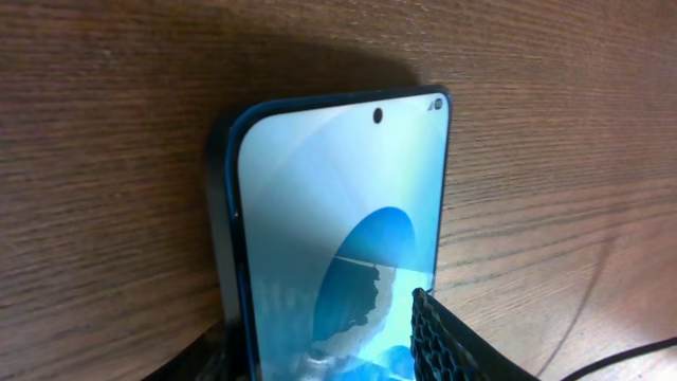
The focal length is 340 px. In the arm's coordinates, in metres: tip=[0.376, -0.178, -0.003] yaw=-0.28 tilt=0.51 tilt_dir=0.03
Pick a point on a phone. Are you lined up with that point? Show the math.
Phone: pixel (325, 178)
Where the gripper would land: (335, 312)
Gap right in the image ≈ -0.008 m
Gap up in the image ≈ 0.041 m
Image right, in the arm's axes = (cos(yaw), sin(yaw)) = (cos(-0.28), sin(-0.28)) = (0.961, -0.276)
Image up, in the arm's axes = (-sin(yaw), cos(yaw)) = (0.276, 0.961)
Move = gap right · image right + gap up · image up = -0.008 · (0.961, -0.276) + 0.041 · (0.276, 0.961) = (0.004, 0.042) m
Target = tip + move = (0.376, -0.178) + (0.004, 0.042) = (0.380, -0.136) m
Distance to move = √(0.004² + 0.042²) = 0.042 m
Lined up (within 0.02 m)? 0.042 ≥ 0.02, so no
